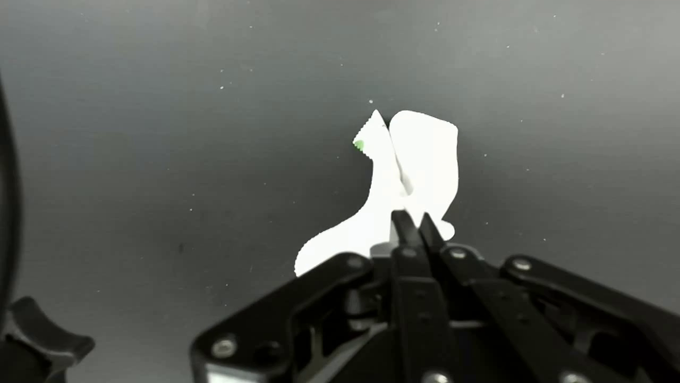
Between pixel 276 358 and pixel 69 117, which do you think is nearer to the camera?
pixel 276 358

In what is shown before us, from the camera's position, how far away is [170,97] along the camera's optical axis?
1.070ft

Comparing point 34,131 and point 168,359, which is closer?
point 34,131

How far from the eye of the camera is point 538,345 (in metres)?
0.08

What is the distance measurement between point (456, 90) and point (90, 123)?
0.31 metres

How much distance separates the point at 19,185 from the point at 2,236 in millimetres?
56

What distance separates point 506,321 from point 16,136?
1.386 ft

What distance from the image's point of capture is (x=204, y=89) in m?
0.32

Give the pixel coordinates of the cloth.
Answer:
(428, 152)

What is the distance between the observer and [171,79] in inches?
12.69

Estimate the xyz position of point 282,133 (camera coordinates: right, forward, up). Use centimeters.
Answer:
(-4.9, 32.5, 5.0)

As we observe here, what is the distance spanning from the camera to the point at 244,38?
31.0 centimetres

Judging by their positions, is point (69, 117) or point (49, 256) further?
point (49, 256)

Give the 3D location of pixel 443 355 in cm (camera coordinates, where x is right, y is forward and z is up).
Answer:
(2.0, 7.5, -3.1)

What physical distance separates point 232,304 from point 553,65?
0.34 metres

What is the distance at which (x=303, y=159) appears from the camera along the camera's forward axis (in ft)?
1.08

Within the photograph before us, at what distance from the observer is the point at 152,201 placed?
1.149 feet

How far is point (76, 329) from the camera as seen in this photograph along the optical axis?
393mm
